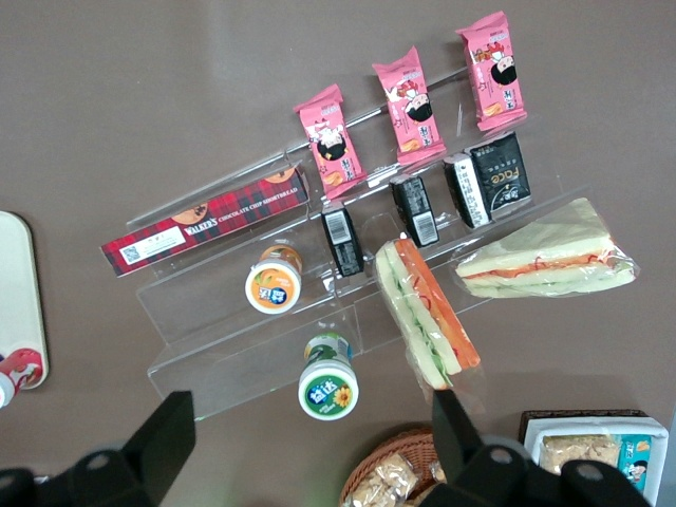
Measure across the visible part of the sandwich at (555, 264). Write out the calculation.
Real span ≈ 12.3 cm
Edges: (491, 297), (610, 237)
Span in the image = sqrt((610 - 491)^2 + (297 - 237)^2) = 133 px
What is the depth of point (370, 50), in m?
0.514
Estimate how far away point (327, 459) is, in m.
0.658
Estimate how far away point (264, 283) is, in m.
0.411
